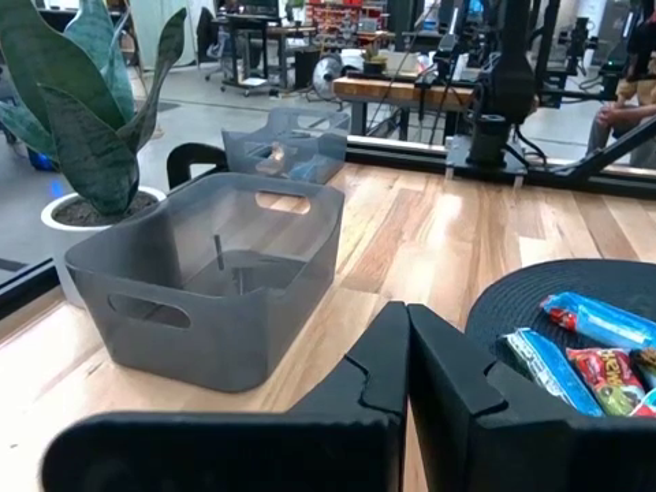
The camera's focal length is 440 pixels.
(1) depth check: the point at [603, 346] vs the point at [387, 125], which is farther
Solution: The point at [387, 125]
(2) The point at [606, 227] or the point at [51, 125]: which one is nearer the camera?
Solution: The point at [51, 125]
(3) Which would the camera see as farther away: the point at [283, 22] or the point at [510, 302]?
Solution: The point at [283, 22]
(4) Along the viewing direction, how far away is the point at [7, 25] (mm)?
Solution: 264 millimetres
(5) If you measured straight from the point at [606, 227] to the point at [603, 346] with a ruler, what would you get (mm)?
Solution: 286 millimetres
